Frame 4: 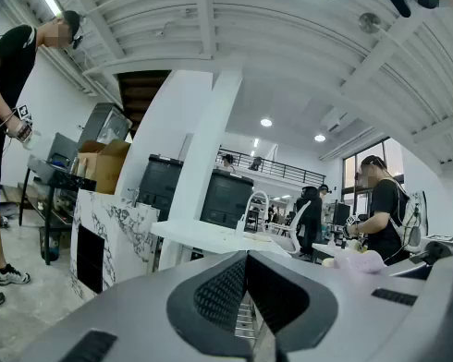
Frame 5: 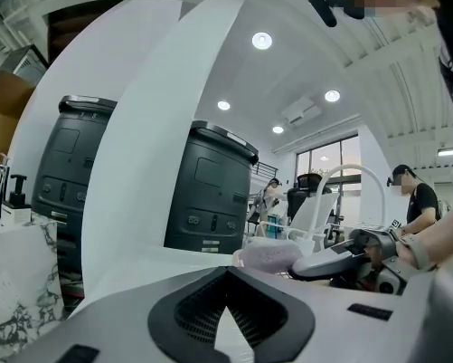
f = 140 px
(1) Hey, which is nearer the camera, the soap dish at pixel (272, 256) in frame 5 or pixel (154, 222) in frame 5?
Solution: the soap dish at pixel (272, 256) in frame 5
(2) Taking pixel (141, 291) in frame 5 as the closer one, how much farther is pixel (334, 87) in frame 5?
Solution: approximately 373 centimeters
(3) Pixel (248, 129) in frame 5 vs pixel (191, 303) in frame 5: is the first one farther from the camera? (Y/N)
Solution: Y
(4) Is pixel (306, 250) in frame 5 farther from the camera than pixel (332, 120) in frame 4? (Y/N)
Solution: N
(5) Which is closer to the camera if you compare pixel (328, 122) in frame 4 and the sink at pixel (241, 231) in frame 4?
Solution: the sink at pixel (241, 231) in frame 4
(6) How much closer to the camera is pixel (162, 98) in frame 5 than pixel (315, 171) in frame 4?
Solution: 613 centimeters
